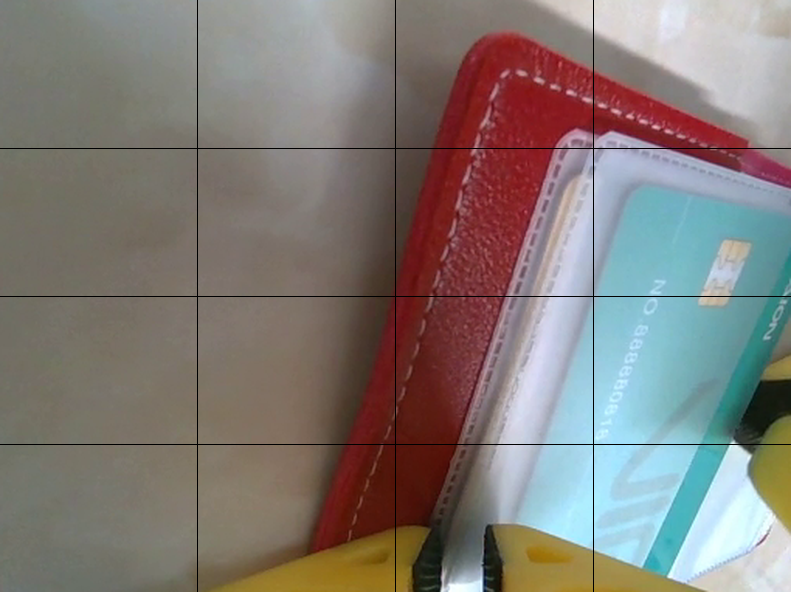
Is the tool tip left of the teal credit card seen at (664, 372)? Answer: Yes
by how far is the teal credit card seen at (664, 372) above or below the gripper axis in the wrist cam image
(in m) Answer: Up 0.020 m
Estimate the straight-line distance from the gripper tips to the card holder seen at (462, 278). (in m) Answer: Around 0.046 m
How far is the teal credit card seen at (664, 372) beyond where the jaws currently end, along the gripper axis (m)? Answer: Around 0.021 m
